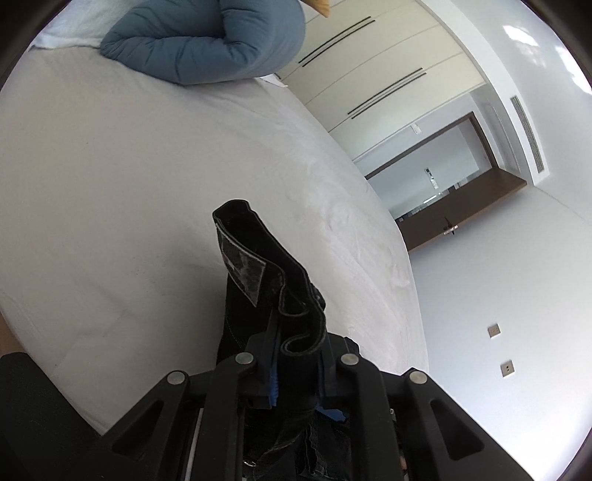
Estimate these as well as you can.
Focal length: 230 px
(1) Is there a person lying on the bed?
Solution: No, there is not.
(2) Who's farther from the camera here, the surface at <284, 225> or the white bed sheet at <130, 167>?
Solution: surface at <284, 225>
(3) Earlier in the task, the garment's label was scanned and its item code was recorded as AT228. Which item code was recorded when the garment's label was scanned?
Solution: Item code AT228
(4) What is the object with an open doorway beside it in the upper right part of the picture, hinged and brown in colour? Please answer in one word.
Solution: Door
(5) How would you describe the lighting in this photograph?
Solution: The room is brightly and fairly evenly lit.
